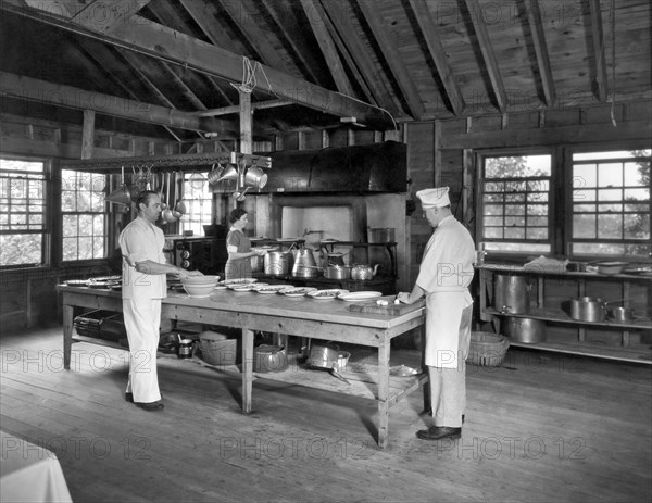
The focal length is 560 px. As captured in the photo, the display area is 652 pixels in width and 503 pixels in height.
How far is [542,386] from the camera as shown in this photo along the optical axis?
18.0ft

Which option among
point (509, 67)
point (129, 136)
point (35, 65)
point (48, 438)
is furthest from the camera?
point (129, 136)

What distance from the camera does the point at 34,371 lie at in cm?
591

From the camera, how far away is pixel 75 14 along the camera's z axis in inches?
144

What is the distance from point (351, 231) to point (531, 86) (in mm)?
2937

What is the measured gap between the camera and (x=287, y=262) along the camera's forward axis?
7.27 m

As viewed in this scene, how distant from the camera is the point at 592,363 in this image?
21.0ft

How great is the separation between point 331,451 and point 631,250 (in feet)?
14.8

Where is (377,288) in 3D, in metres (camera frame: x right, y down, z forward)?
(0.65, 0.47, 7.11)

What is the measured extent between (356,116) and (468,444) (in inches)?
176

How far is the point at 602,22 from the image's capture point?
574 centimetres

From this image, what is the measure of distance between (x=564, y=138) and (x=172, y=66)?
5.54 m

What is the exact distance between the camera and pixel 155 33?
4.52 metres

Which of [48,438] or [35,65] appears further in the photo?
[35,65]

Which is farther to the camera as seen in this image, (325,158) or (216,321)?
(325,158)

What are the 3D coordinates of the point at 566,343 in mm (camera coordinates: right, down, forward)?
(2752, 1056, 6430)

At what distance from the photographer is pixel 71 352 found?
6371 millimetres

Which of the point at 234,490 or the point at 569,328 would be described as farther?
the point at 569,328

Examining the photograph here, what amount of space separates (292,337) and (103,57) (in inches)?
193

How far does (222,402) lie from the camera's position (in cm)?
492

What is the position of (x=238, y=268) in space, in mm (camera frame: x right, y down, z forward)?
(-1027, 204, 6602)

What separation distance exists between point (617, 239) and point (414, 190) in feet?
8.42

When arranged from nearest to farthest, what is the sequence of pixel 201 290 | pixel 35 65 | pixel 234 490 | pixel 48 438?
pixel 234 490, pixel 48 438, pixel 201 290, pixel 35 65
